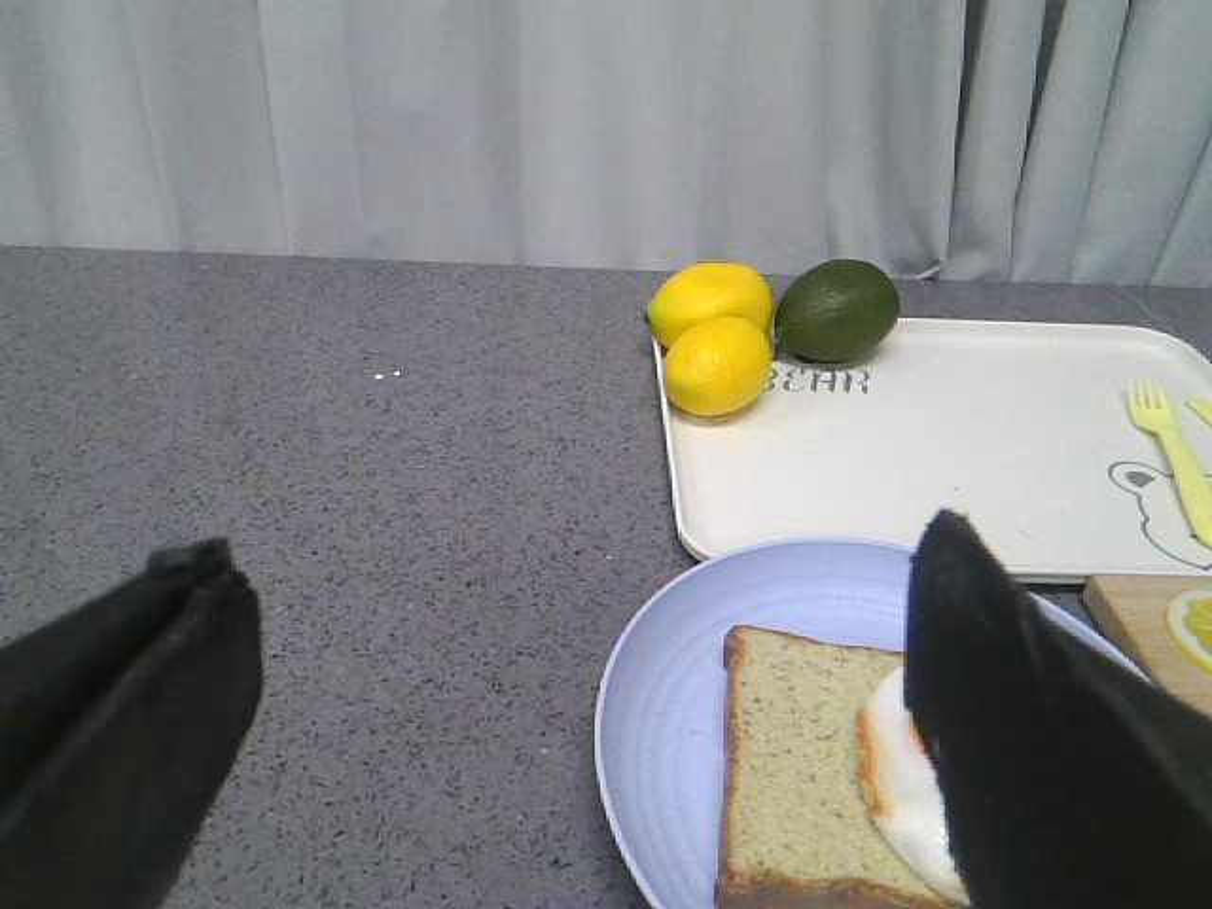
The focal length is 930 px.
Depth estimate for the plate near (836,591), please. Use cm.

~42.7 centimeters

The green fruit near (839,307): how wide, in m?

~0.078 meters

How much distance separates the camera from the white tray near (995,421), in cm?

~58.6 centimeters

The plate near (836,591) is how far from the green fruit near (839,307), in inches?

~9.1 inches

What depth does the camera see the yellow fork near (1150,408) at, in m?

~0.598 meters

